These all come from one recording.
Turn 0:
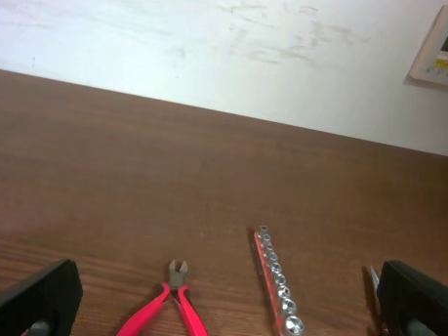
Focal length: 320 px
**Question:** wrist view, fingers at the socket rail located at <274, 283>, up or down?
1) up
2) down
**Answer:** 2

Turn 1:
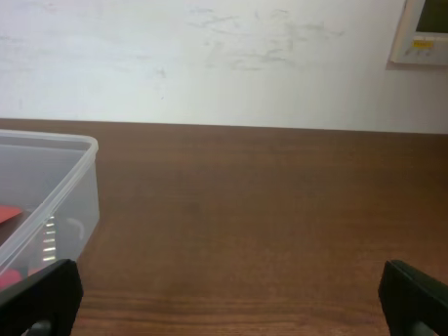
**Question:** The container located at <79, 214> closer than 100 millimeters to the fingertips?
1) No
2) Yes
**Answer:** 1

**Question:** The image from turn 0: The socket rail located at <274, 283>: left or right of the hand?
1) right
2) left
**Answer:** 1

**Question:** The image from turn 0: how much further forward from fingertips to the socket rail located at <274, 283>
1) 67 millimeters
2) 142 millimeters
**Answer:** 2

